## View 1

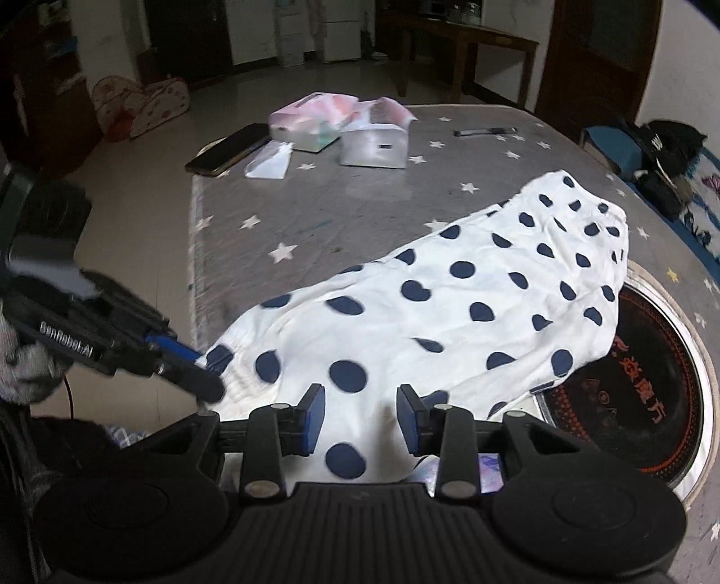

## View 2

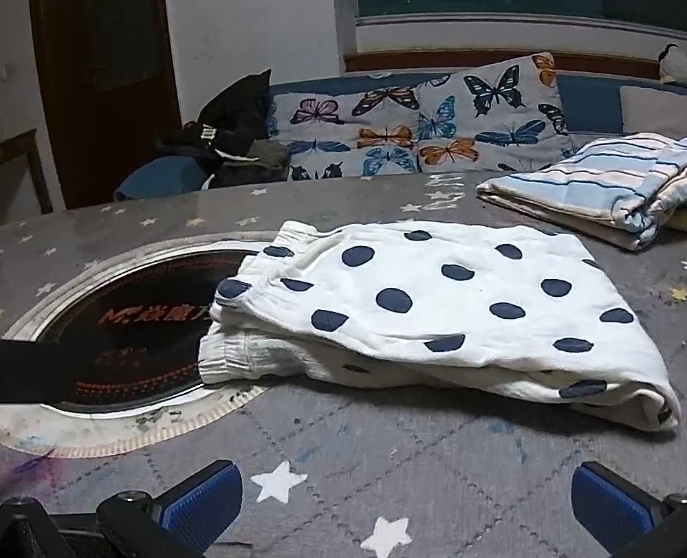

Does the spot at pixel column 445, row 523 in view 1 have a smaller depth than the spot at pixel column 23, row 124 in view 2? Yep
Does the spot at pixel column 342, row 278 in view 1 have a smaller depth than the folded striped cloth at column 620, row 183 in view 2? Yep
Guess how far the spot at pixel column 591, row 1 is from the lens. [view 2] 230.3 cm
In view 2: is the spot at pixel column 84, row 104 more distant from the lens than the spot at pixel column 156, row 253 Yep
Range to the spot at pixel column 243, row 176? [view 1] 40.0 cm
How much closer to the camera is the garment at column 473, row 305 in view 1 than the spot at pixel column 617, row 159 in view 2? 20.7 cm
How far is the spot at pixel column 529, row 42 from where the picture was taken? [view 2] 228.2 cm
